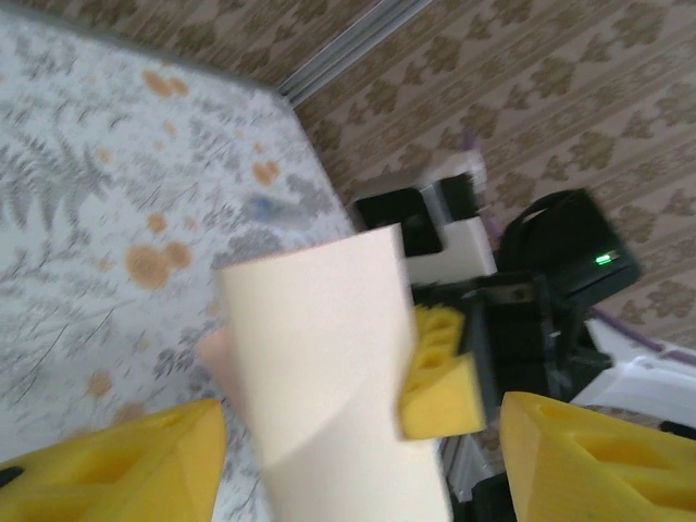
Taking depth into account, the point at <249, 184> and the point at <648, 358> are 504 mm apart.
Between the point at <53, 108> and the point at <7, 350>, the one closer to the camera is the point at <7, 350>.
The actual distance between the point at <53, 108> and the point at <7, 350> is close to 236 mm.
